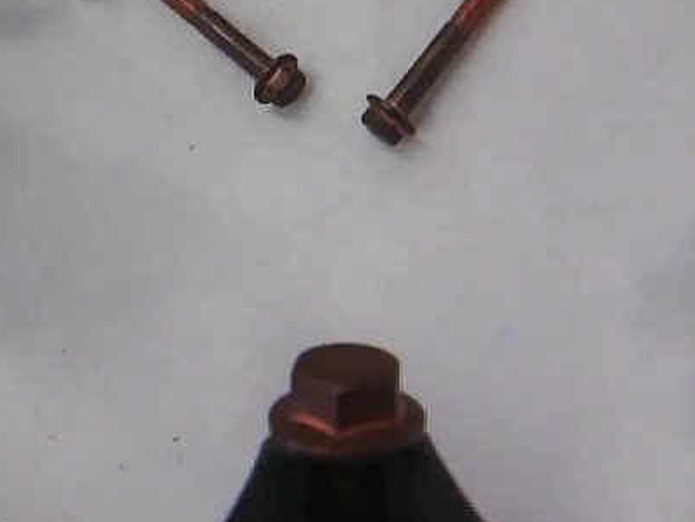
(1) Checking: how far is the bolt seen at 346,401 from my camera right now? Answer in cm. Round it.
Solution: About 10 cm from the camera.
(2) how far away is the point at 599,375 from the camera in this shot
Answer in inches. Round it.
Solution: About 11 in from the camera.
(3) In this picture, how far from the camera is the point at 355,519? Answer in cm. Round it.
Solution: Looks like 10 cm.
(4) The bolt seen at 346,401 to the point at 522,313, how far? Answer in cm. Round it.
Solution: About 19 cm apart.
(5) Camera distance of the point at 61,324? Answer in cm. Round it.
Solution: The point at 61,324 sits about 32 cm away.
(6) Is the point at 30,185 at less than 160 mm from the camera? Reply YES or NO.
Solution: NO
